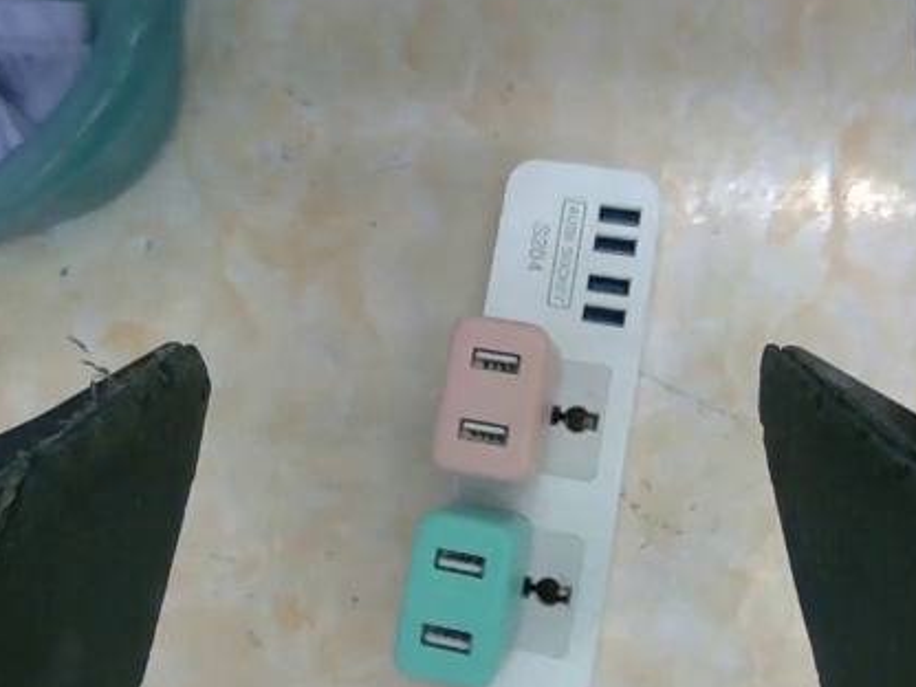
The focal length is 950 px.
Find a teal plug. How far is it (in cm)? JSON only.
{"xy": [461, 608], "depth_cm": 22.9}
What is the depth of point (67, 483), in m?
0.101
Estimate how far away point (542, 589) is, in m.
0.269
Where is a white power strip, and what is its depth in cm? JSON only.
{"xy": [578, 230], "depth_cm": 29.2}
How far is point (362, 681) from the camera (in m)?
0.302
